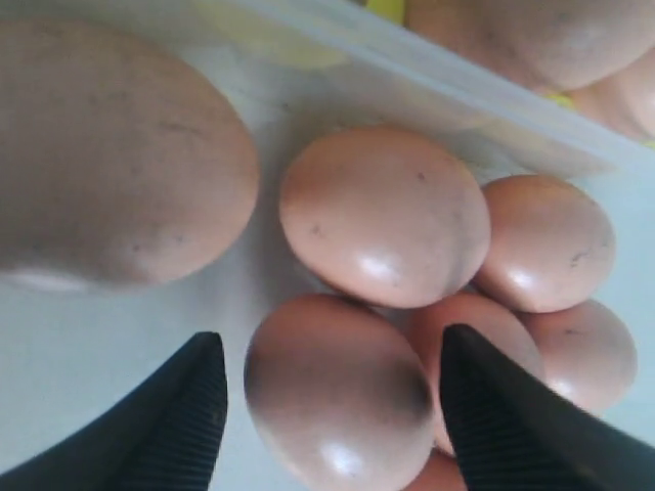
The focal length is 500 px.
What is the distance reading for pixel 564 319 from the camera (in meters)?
0.168

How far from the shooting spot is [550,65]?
0.326 ft

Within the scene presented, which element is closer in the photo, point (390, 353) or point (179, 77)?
point (179, 77)

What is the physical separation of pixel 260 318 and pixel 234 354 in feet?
0.038

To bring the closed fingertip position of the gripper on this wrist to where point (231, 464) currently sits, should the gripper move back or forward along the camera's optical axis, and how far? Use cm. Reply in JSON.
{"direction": "forward", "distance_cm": 2.3}

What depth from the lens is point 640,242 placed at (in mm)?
267

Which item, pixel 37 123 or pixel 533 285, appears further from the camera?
pixel 533 285

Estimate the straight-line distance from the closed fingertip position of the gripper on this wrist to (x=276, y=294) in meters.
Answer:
0.030

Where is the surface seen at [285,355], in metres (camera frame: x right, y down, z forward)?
(-0.009, 0.029, 0.112)

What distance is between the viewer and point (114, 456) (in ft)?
0.229

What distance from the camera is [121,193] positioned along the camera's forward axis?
7.4 cm

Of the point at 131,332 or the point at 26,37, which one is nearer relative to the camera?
the point at 26,37

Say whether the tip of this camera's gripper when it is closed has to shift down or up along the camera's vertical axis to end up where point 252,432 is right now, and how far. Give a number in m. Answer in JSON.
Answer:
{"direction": "down", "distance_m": 0.026}

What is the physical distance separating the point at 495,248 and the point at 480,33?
64 mm

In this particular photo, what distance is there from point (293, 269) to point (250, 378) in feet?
0.116

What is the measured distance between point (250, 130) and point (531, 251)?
84mm

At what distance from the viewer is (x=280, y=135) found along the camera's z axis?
13.2cm

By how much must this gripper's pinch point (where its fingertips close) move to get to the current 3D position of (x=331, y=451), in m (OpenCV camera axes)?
(-0.001, 0.015, -0.011)

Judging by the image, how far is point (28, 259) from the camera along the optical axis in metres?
0.072

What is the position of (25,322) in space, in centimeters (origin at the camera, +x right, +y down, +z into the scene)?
(-6.3, 2.0, 10.6)

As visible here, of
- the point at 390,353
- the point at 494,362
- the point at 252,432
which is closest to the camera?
the point at 494,362

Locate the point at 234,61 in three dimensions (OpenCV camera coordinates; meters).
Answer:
(-0.021, -0.037, 0.116)

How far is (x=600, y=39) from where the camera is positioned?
0.094m

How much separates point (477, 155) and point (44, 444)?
0.461ft

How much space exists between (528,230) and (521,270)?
0.038ft

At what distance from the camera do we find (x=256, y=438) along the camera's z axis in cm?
14.7

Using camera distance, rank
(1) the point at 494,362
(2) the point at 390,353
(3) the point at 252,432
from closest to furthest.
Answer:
(1) the point at 494,362
(2) the point at 390,353
(3) the point at 252,432
